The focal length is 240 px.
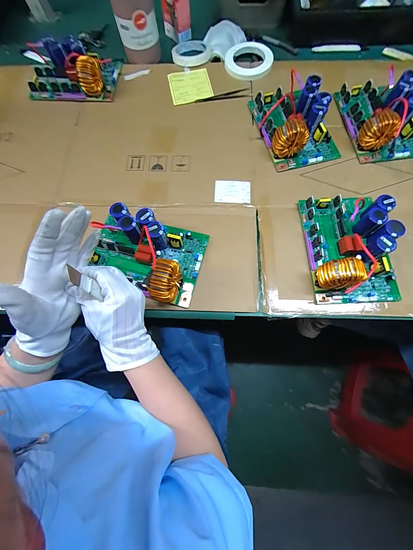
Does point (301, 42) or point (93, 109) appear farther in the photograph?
point (301, 42)

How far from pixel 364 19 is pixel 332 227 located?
1.819 ft

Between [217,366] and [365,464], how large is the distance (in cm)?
88.8

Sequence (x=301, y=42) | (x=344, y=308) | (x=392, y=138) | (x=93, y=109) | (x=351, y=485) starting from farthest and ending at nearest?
(x=351, y=485)
(x=301, y=42)
(x=93, y=109)
(x=392, y=138)
(x=344, y=308)

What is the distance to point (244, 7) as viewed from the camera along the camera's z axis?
567 millimetres

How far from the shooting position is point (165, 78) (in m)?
0.554

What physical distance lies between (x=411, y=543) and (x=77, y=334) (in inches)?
56.12

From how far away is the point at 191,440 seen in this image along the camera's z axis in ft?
0.976

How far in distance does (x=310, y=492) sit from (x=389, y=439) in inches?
15.44

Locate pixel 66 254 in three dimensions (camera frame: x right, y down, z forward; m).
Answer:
(-0.166, -0.024, 0.279)

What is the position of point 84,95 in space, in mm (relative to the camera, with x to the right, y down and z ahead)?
(-264, -390, 513)

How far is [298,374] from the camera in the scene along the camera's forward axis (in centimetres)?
100.2

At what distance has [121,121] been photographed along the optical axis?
0.517m

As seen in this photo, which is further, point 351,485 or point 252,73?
point 351,485

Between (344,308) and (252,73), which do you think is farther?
(252,73)

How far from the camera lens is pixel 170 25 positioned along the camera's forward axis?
1.864ft

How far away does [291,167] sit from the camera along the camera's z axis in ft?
1.575

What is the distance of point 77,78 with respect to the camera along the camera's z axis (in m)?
0.483

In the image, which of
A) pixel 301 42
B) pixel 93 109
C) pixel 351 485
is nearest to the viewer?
pixel 93 109

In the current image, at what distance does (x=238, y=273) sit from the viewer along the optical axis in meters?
0.412

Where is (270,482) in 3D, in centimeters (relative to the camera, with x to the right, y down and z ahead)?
(24.3, 78.9, 89.9)

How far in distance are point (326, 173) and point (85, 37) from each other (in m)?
0.639

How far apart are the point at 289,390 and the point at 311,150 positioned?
90.8cm
